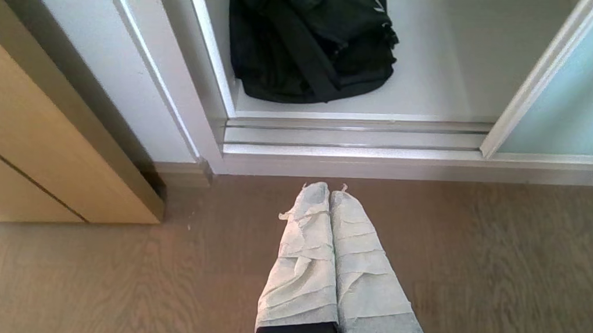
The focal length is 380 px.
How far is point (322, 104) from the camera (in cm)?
80.5
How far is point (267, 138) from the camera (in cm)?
78.2
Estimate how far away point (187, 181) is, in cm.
80.2
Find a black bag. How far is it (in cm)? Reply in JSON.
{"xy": [310, 45], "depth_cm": 70.2}
